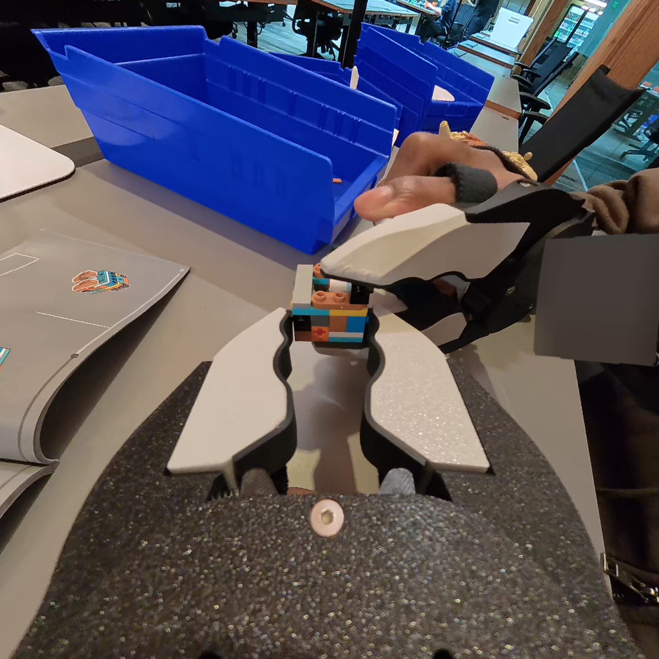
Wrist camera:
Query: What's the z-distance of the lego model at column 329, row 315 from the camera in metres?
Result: ~0.118 metres.
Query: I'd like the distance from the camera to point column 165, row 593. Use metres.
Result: ~0.041 metres.
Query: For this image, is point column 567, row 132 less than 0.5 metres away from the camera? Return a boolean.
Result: False
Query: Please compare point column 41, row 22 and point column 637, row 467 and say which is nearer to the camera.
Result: Point column 637, row 467.
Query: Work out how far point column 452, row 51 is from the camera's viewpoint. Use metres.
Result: ~3.084 metres.
